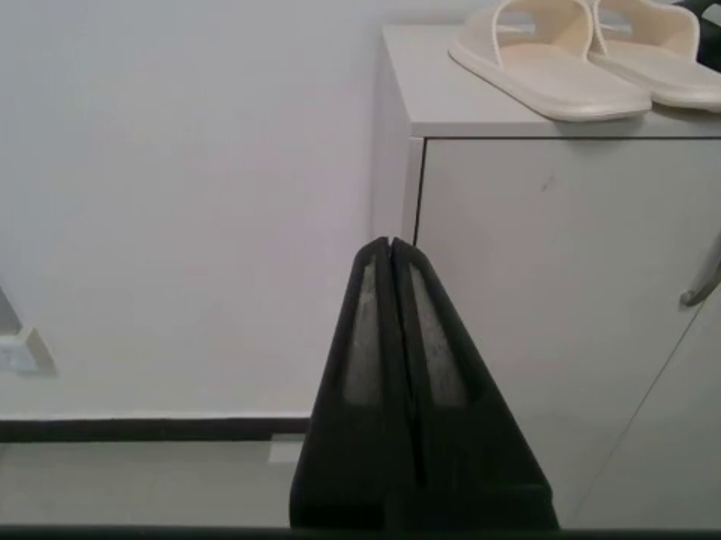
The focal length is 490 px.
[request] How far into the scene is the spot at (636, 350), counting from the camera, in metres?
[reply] Around 0.358 m.
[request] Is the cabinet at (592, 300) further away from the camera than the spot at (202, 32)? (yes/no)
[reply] No.
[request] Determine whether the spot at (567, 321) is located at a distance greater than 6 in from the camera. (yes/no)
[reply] Yes.
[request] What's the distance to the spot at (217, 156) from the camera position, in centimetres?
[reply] Around 48.9 cm.
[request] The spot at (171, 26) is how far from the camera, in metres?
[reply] Around 0.419 m.
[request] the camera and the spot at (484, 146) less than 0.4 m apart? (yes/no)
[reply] Yes.
